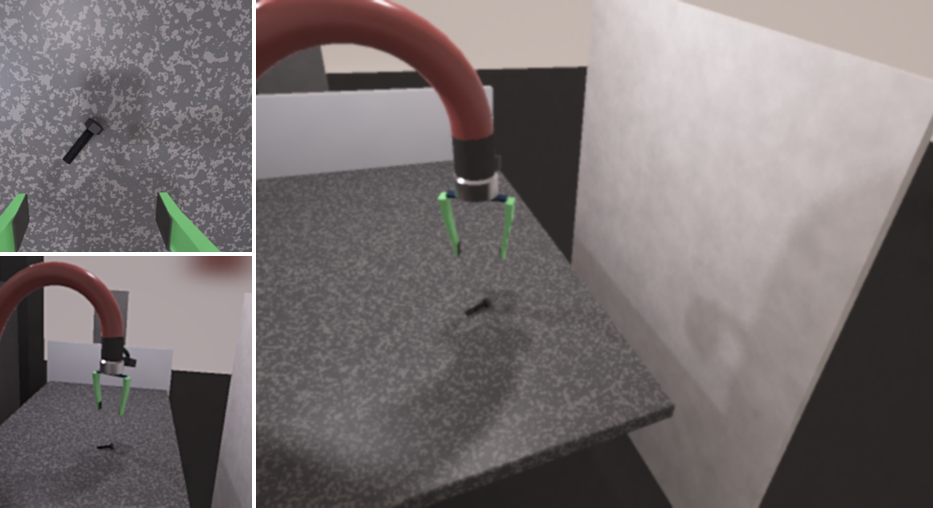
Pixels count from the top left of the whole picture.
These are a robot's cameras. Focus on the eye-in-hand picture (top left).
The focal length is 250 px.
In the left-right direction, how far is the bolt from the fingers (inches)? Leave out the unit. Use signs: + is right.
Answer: -0.3
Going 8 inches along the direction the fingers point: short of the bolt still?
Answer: no
